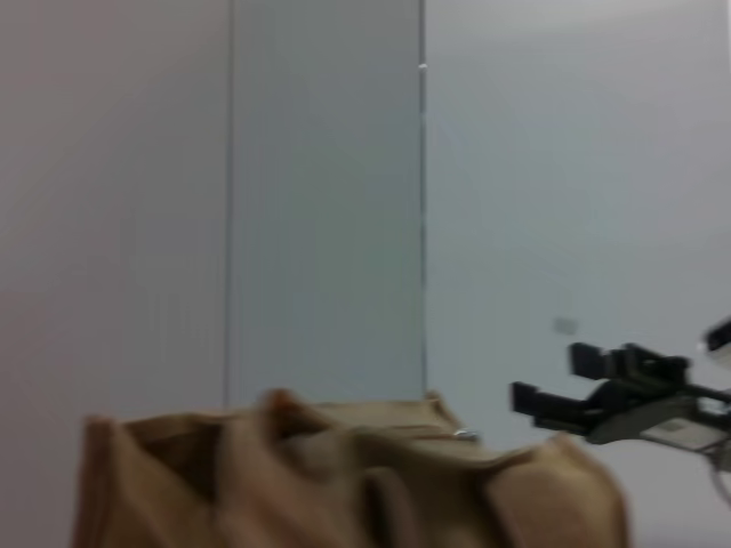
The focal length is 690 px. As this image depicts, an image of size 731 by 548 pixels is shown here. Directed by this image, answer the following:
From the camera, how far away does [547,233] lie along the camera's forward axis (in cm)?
88.3

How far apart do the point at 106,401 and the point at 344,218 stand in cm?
35.6

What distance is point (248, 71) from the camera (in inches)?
26.30

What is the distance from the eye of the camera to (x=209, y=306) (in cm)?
61.6

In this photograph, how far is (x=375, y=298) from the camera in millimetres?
844

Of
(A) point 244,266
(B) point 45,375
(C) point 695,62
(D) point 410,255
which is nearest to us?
(B) point 45,375

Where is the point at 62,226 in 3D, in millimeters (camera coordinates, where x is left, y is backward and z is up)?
(212, -504, 36)

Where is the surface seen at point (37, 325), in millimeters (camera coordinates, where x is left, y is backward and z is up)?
(224, -490, -34)

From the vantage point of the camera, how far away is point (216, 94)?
632 millimetres

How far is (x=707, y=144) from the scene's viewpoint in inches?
31.12

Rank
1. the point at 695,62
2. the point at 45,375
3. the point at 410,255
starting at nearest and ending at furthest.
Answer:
the point at 45,375 < the point at 695,62 < the point at 410,255

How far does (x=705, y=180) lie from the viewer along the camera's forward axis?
789 millimetres

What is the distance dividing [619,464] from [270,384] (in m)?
0.447

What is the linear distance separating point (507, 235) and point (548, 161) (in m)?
0.107

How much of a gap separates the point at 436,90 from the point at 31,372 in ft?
2.234

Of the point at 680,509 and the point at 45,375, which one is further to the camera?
the point at 680,509

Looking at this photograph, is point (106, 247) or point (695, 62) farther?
point (695, 62)

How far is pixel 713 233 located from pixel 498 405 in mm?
331

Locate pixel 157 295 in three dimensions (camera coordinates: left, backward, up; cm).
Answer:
(16.4, -57.0, -1.5)

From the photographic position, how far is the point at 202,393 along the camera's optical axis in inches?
23.88

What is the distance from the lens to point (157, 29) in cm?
57.6

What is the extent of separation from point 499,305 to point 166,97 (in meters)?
0.515

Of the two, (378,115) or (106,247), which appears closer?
(106,247)
